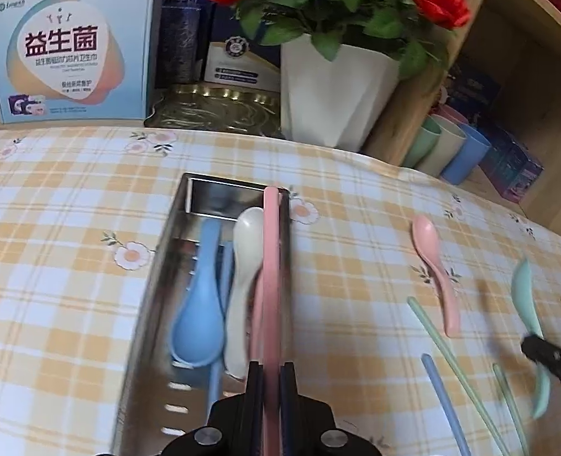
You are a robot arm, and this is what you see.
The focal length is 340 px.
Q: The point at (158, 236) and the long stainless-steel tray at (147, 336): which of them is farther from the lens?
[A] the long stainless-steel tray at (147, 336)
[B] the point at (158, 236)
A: [B]
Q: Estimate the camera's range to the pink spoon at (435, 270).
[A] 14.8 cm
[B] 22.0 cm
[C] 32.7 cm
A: [C]
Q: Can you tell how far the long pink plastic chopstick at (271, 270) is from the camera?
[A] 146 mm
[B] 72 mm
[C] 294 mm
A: [A]
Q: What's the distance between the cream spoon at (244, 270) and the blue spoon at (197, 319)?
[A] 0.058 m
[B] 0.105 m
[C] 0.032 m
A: [A]
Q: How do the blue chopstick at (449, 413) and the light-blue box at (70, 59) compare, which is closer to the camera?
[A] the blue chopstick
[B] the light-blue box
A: [A]
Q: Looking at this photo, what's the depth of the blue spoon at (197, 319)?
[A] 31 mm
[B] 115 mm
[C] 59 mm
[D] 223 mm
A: [D]
